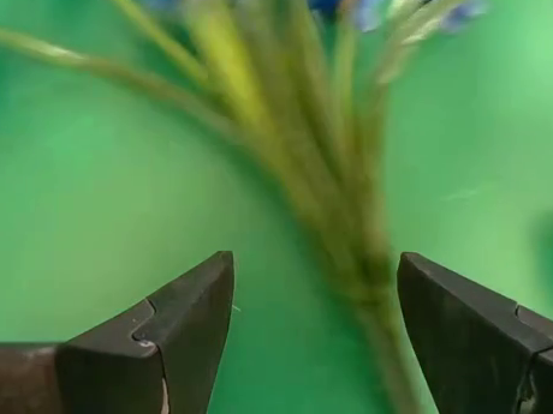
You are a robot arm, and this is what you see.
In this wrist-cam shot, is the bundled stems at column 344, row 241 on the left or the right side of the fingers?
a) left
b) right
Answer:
b
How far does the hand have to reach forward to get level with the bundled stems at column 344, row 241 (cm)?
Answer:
1.1 centimeters
